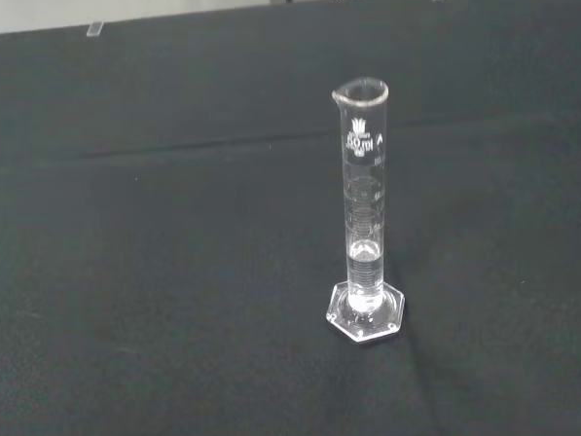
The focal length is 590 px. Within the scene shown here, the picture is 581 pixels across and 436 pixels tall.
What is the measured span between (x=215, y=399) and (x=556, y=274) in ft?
0.923

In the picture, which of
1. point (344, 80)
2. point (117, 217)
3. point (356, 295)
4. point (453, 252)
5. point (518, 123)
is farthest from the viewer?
point (344, 80)

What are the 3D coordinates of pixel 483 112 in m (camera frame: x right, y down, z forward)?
(0.209, -0.115, 0.644)

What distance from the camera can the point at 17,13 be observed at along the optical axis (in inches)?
67.10

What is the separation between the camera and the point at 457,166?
0.581 metres

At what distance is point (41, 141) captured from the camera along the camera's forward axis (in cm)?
67.3

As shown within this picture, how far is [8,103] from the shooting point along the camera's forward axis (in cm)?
74.0

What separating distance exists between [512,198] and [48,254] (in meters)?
0.423

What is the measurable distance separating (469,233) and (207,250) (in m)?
0.229

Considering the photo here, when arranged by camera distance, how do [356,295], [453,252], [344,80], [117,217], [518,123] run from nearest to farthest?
1. [356,295]
2. [453,252]
3. [117,217]
4. [518,123]
5. [344,80]

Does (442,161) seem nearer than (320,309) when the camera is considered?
No

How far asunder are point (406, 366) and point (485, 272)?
112 millimetres

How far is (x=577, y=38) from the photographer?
0.743 m

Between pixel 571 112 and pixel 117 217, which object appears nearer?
pixel 117 217

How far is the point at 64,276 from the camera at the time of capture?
0.519m

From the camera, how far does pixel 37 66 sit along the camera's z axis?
80.3 cm

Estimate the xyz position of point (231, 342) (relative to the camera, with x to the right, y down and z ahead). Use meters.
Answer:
(-0.045, 0.095, 0.454)

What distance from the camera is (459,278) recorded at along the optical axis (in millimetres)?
479

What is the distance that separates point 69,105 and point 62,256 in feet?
0.860

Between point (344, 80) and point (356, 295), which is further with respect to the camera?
point (344, 80)

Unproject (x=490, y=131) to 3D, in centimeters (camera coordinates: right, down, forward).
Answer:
(20.7, -9.0, 61.7)

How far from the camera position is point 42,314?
49.0cm

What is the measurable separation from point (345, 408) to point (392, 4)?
2.089ft
